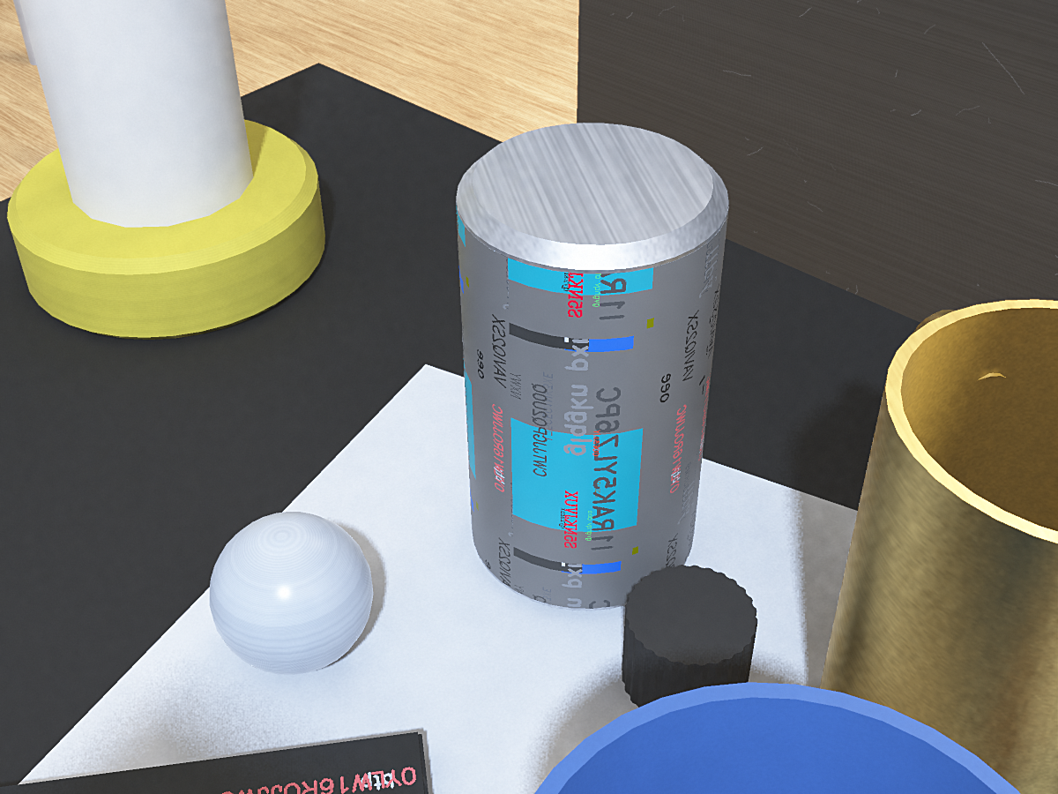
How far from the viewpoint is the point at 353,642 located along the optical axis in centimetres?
34.0

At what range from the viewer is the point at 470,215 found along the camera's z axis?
30.5cm

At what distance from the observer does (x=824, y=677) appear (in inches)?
12.50

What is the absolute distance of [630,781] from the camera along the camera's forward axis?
0.687 feet

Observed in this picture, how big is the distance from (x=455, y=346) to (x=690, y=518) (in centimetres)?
13.4

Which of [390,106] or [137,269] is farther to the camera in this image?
[390,106]

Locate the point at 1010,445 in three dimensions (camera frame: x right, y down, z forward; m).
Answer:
(0.115, 0.012, 0.309)

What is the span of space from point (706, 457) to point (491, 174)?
14.4 cm

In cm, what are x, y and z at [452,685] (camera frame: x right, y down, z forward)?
(-2.0, 7.7, 34.7)

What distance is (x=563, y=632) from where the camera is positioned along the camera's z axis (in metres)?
0.36

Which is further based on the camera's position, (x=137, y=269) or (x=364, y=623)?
(x=137, y=269)

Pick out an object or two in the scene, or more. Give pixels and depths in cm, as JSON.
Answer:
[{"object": "cap", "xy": [686, 633], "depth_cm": 32.7}, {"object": "can", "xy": [587, 355], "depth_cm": 30.5}]

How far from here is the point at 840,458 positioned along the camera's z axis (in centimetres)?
41.8

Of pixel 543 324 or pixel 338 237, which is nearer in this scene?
pixel 543 324

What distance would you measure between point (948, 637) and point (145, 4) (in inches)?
12.28

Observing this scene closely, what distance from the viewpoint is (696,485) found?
35.9cm

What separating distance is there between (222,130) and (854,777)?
0.33 m

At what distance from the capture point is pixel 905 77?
2.216 ft
